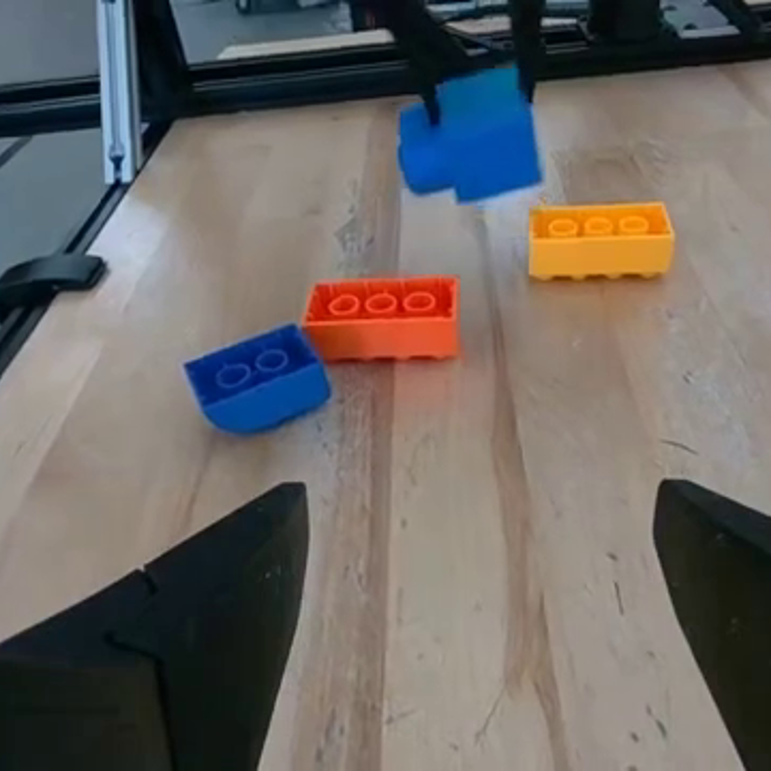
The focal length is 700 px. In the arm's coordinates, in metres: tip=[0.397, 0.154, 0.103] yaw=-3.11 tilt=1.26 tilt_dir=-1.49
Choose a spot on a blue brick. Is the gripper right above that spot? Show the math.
Blue brick: pixel (255, 380)
Spot straight below the gripper: below the picture
Error right in the picture ≈ -0.084 m
Error up in the picture ≈ 0.143 m
Picture right, in the arm's axes = (cos(yaw), sin(yaw)) = (cos(-3.11), sin(-3.11)) = (-1.000, -0.032)
Picture up, in the arm's axes = (-sin(yaw), cos(yaw)) = (0.032, -1.000)
Move = error right * picture right + error up * picture up = -0.084 * (-1.000, -0.032) + 0.143 * (0.032, -1.000) = (0.089, -0.140) m
Target = tip + move = (0.397, 0.154) + (0.089, -0.140) = (0.486, 0.014) m
Length of the move = sqrt(0.089^2 + (-0.140)^2) = 0.166 m
Lined up (within 0.02 m)? 0.166 >= 0.02, so no
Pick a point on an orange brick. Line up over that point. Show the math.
Orange brick: pixel (600, 243)
Spot straight below the gripper: below the picture
Error right in the picture ≈ 0.066 m
Error up in the picture ≈ 0.217 m
Picture right, in the arm's axes = (cos(yaw), sin(yaw)) = (cos(-3.11), sin(-3.11)) = (-1.000, -0.032)
Picture up, in the arm's axes = (-sin(yaw), cos(yaw)) = (0.032, -1.000)
Move = error right * picture right + error up * picture up = 0.066 * (-1.000, -0.032) + 0.217 * (0.032, -1.000) = (-0.059, -0.219) m
Target = tip + move = (0.397, 0.154) + (-0.059, -0.219) = (0.338, -0.065) m
Length of the move = sqrt((-0.059)^2 + (-0.219)^2) = 0.227 m
Already lined up (within 0.02 m)? 0.227 >= 0.02, so no
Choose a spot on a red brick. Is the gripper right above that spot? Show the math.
Red brick: pixel (382, 318)
Spot straight below the gripper: below the picture
Error right in the picture ≈ -0.034 m
Error up in the picture ≈ 0.171 m
Picture right, in the arm's axes = (cos(yaw), sin(yaw)) = (cos(-3.11), sin(-3.11)) = (-1.000, -0.032)
Picture up, in the arm's axes = (-sin(yaw), cos(yaw)) = (0.032, -1.000)
Move = error right * picture right + error up * picture up = -0.034 * (-1.000, -0.032) + 0.171 * (0.032, -1.000) = (0.039, -0.170) m
Target = tip + move = (0.397, 0.154) + (0.039, -0.170) = (0.436, -0.016) m
Length of the move = sqrt(0.039^2 + (-0.170)^2) = 0.174 m
Lined up (within 0.02 m)? 0.174 >= 0.02, so no
